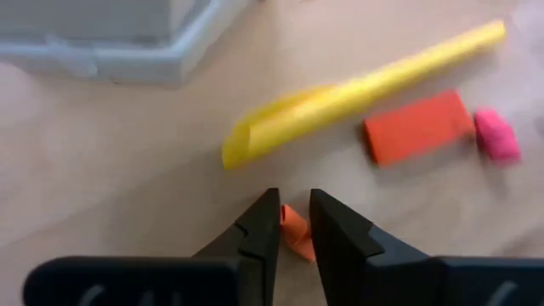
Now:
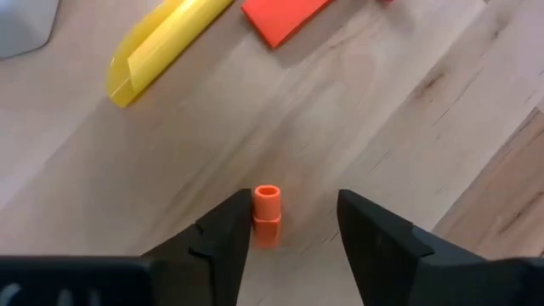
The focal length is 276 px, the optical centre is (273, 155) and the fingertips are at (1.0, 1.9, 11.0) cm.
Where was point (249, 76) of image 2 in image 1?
[344, 180]
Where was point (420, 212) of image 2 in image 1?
out of view
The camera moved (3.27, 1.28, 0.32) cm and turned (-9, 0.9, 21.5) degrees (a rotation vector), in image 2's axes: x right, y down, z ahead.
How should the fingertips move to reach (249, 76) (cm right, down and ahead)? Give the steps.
Match in image 1: (344, 180)
Lens distortion: small
Corrected for the turn = (344, 180) rotated by (9, -0.9, -21.5) degrees = (336, 111)
Disparity in x = 336 - 249 = 87 px
Pixels from centre = 336 - 273 = 63 px
Depth = (focal length * move right - pixels from centre * move ahead) / disparity = (276 * 3.27 - 63 * 0.32) / 87 = (902.52 - 20.16) / 87 = 882.36 / 87 = 10.1 cm
Right of the camera = (x - centre x) * depth / focal length = (249 - 273) * 10.1 / 276 = -0.9 cm
Down from the camera = (y - centre y) * depth / focal length = (76 - 155) * 10.1 / 276 = -2.9 cm
Offset = (right, down, depth) - fingertips = (-0.9, -2.9, 10.1) - (1.0, 1.9, 11.0) = (-1.9, -4.8, -0.9) cm
Between the fingers? no
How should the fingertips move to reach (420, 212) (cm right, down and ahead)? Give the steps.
Match in image 1: out of view, so can't triangulate
Depth: about 10.3 cm
Right of the camera = (x - centre x) * depth / focal length = (420 - 273) * 10.3 / 276 = 5.5 cm
Down from the camera = (y - centre y) * depth / focal length = (212 - 155) * 10.3 / 276 = 2.1 cm
Offset = (right, down, depth) - fingertips = (5.5, 2.1, 10.3) - (1.0, 1.9, 11.0) = (4.5, 0.2, -0.7) cm
Between the fingers? maybe
